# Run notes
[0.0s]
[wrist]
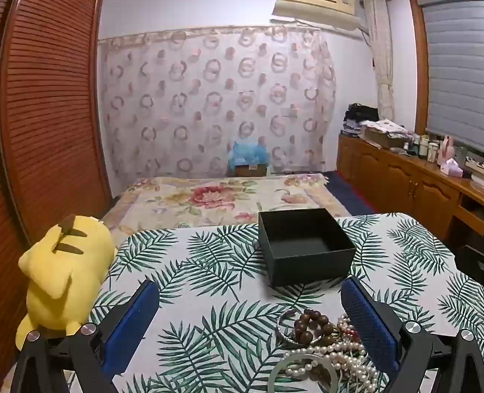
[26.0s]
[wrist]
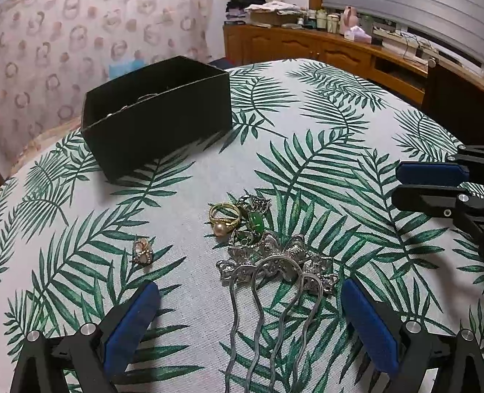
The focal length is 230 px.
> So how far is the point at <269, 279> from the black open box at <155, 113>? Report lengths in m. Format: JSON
{"value_m": 0.14}
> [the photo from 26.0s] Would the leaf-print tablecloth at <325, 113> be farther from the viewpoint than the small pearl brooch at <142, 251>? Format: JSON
{"value": true}
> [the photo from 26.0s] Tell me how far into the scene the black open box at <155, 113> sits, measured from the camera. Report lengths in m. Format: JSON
{"value_m": 0.16}
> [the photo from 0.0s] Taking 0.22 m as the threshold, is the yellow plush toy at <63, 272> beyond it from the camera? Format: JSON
{"value": true}
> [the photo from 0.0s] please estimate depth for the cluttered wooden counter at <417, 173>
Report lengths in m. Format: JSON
{"value_m": 1.21}
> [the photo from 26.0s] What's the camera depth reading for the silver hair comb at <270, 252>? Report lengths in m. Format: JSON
{"value_m": 0.12}
